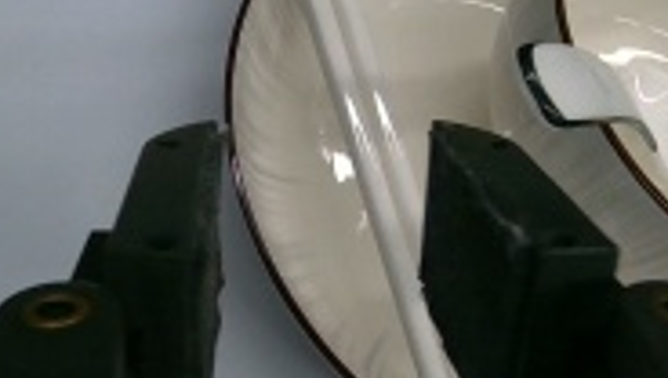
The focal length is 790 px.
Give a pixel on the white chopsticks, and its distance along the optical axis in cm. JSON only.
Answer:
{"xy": [372, 172], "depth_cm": 19.8}

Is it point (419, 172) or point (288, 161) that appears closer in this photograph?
point (288, 161)

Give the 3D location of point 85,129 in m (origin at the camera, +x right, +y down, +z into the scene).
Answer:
(-0.066, -0.016, 0.206)

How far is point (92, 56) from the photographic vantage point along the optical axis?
0.704 ft

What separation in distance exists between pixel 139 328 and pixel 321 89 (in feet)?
0.509

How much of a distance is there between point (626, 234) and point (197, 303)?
0.400 feet

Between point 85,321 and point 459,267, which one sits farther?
point 459,267

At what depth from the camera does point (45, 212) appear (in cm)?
19.3

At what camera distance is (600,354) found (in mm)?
82

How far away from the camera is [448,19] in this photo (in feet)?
0.832

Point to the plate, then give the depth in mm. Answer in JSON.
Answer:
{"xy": [317, 118], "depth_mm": 223}

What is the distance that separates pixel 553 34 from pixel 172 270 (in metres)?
0.124

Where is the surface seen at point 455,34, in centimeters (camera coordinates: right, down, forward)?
(3.8, -4.9, 25.3)

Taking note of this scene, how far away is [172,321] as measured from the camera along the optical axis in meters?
0.079

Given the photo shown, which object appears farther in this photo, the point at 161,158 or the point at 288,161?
the point at 288,161

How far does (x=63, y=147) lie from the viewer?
202 millimetres

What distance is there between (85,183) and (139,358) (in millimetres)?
130

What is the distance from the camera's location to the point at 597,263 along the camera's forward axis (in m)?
0.080

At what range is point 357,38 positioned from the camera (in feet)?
0.680
